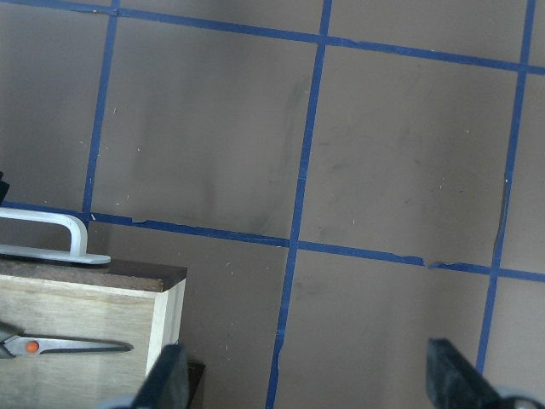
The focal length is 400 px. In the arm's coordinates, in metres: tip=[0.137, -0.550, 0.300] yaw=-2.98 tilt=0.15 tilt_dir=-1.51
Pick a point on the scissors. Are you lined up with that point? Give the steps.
Scissors: pixel (14, 344)
Where the gripper would land: (283, 267)
Offset right in the image ≈ -0.226 m
Offset up in the image ≈ -0.046 m
Image right, in the arm's axes = (cos(yaw), sin(yaw)) = (cos(-2.98), sin(-2.98)) = (-0.987, -0.161)
Image up, in the arm's axes = (-sin(yaw), cos(yaw)) = (0.161, -0.987)
Move = offset right × image right + offset up × image up = -0.226 × (-0.987, -0.161) + (-0.046) × (0.161, -0.987) = (0.216, 0.082) m
New position = tip + move = (0.137, -0.550) + (0.216, 0.082) = (0.353, -0.468) m
Length of the move = √(0.216² + 0.082²) = 0.231 m
Lined up (within 0.02 m)? 0.231 ≥ 0.02, so no
